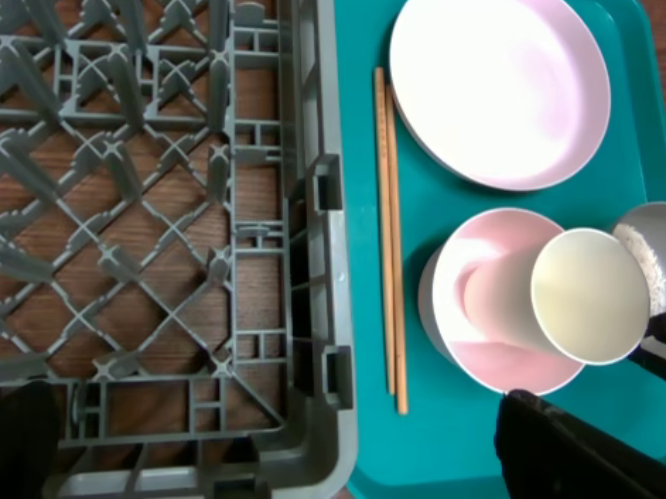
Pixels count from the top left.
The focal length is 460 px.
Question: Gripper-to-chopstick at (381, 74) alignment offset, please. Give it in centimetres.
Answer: right by 7.7 cm and up by 3.6 cm

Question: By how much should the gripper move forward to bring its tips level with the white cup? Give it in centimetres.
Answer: about 14.4 cm

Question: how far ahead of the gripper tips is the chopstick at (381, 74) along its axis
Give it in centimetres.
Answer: about 30.2 cm

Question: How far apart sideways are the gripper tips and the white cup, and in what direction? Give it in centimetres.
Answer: right by 15.4 cm

